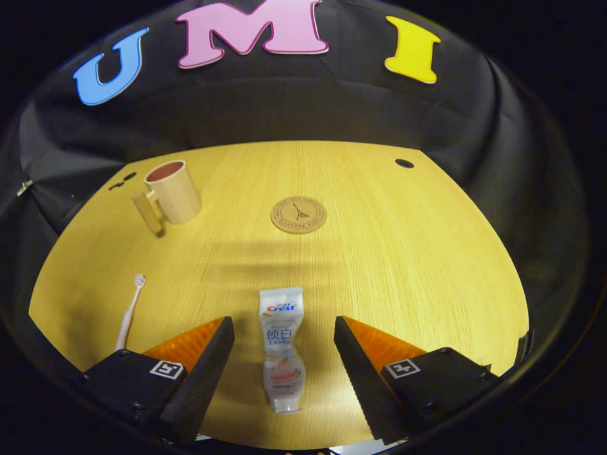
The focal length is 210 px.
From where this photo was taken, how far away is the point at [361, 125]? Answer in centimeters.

About 52.4 centimeters.

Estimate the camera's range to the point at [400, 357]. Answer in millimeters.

78 millimeters from the camera.

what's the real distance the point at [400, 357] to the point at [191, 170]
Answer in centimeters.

They're about 58.4 centimeters apart.

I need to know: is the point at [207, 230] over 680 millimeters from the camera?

nope

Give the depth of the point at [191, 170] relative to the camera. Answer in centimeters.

Maybe 46.8 centimeters.

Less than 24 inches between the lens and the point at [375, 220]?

yep

